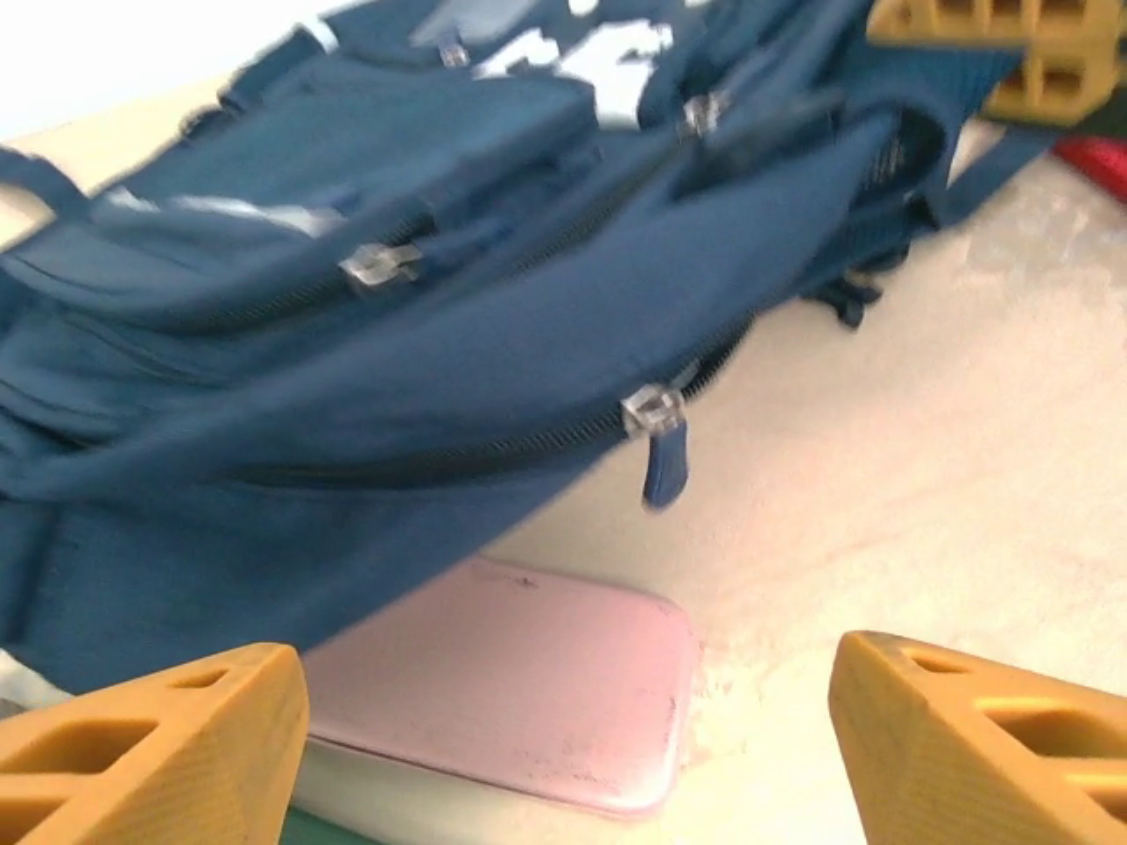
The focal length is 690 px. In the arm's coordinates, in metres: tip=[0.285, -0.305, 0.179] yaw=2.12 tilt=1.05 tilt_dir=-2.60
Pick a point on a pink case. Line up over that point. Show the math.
Pink case: pixel (511, 678)
Where the gripper would land: (556, 791)
Error right in the image ≈ -0.017 m
Error up in the image ≈ 0.036 m
Image right, in the arm's axes = (cos(yaw), sin(yaw)) = (cos(2.12), sin(2.12)) = (-0.522, 0.853)
Image up, in the arm's axes = (-sin(yaw), cos(yaw)) = (-0.853, -0.522)
Move = error right × image right + error up × image up = -0.017 × (-0.522, 0.853) + 0.036 × (-0.853, -0.522) = (-0.022, -0.033) m
Goal = tip + move = (0.285, -0.305) + (-0.022, -0.033) = (0.263, -0.338) m
Length of the move = √((-0.022)² + (-0.033)²) = 0.040 m
Already lined up (within 0.02 m)? 0.040 ≥ 0.02, so no
